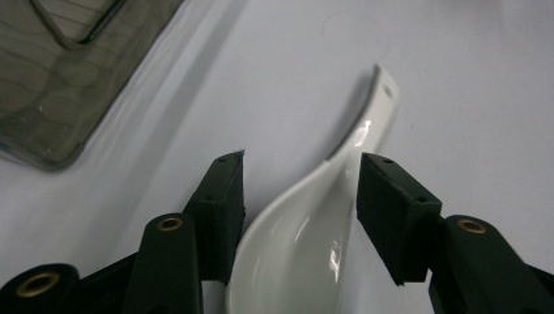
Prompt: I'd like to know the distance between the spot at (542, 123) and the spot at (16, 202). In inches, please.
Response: 9.6

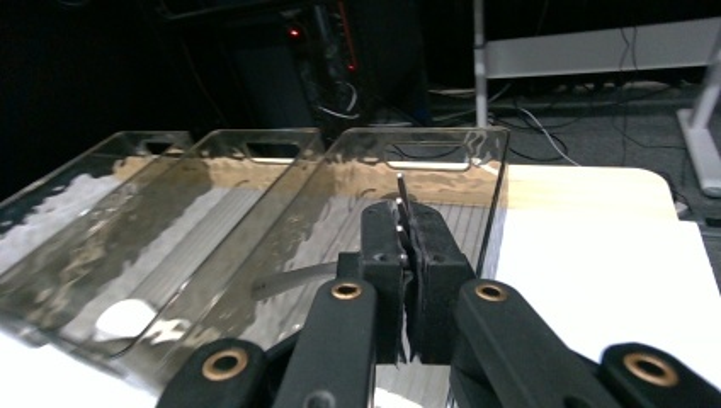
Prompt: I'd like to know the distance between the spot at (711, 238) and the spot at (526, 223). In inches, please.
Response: 42.7

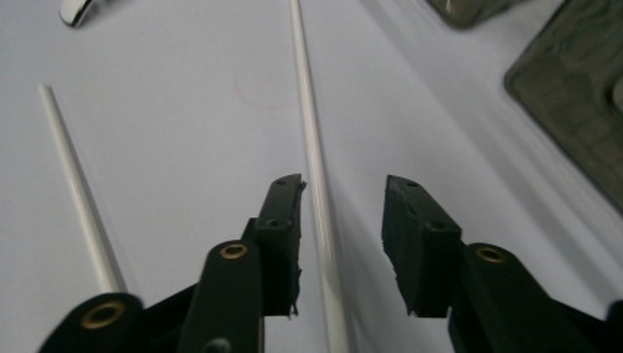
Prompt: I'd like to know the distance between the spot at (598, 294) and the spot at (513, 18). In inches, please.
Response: 5.4

